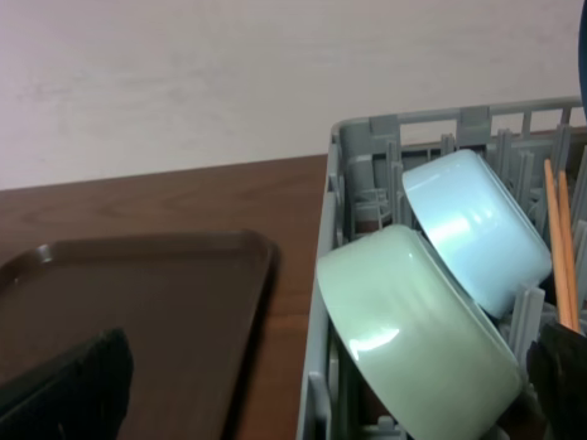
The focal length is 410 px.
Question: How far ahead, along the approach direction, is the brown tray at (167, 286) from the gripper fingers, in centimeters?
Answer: 25.1 centimeters

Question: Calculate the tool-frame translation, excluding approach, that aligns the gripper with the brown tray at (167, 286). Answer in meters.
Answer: left 0.151 meters; down 0.156 meters

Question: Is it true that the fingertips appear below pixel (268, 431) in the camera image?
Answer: no

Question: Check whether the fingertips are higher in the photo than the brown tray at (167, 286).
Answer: no

